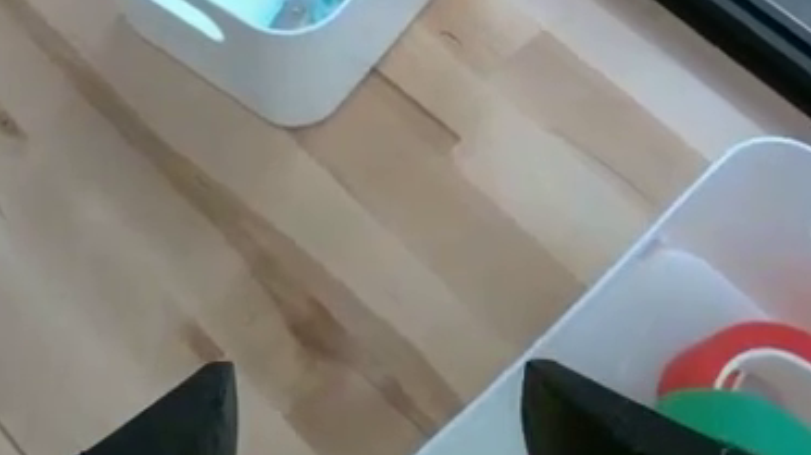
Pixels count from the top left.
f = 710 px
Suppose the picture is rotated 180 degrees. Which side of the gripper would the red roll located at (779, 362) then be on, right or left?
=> Left
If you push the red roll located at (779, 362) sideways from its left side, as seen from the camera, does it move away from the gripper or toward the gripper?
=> Away from the gripper
